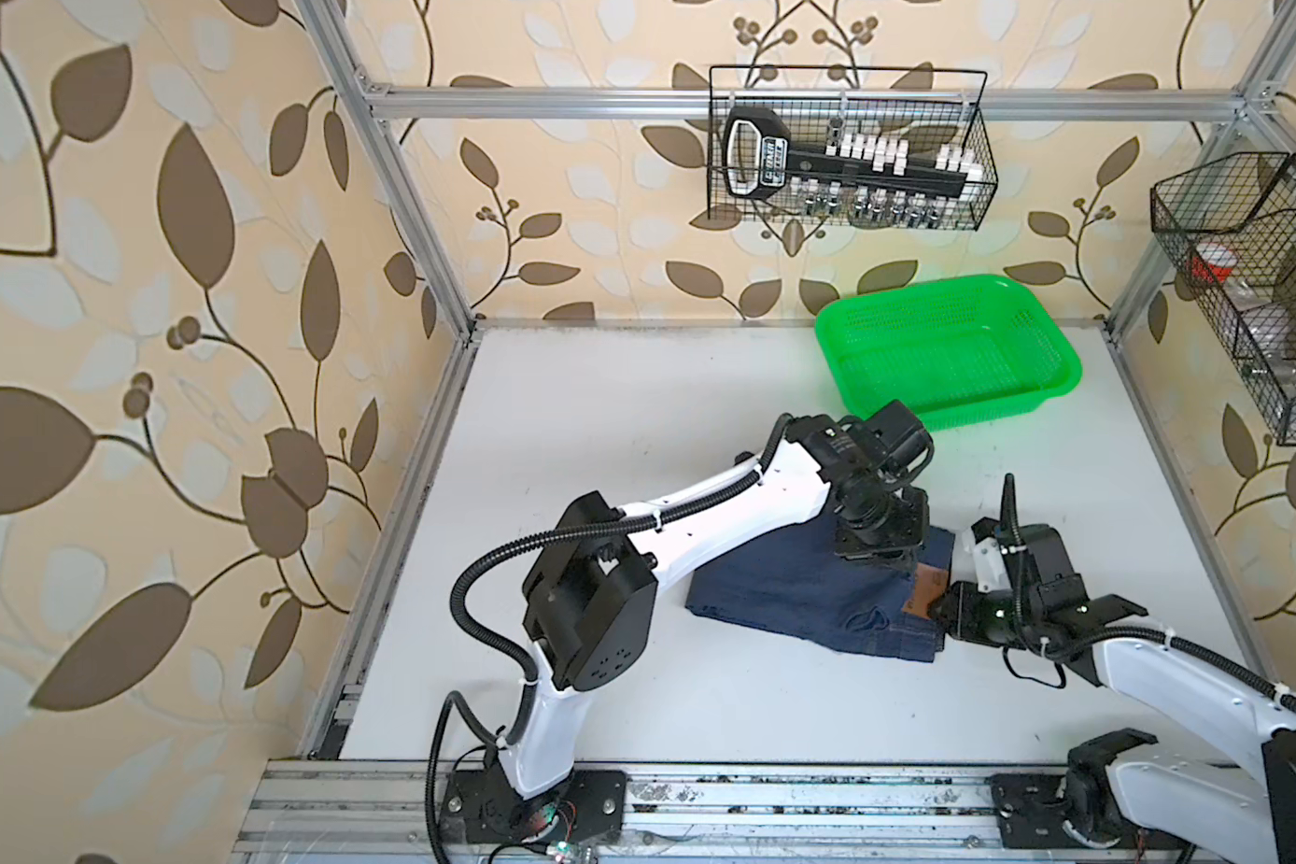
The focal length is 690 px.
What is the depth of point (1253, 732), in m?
0.469
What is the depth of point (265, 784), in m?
0.777
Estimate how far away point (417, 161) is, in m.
1.021
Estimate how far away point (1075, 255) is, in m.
1.151
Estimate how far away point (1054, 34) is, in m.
0.876
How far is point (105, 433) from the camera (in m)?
0.588
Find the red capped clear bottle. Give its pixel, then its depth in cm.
(1214, 262), 82.4 cm
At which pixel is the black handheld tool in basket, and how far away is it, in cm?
(759, 160), 86.7 cm
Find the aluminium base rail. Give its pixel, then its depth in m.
(333, 833), 0.741 m
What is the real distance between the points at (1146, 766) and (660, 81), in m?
0.947
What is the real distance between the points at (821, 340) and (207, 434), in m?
0.783
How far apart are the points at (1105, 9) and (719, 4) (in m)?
0.480
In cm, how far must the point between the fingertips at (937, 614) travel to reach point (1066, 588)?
22.5
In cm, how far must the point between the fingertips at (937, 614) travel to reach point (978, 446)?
28.8
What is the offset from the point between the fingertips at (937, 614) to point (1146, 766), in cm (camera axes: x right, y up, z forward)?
11.1, -4.8, -27.6
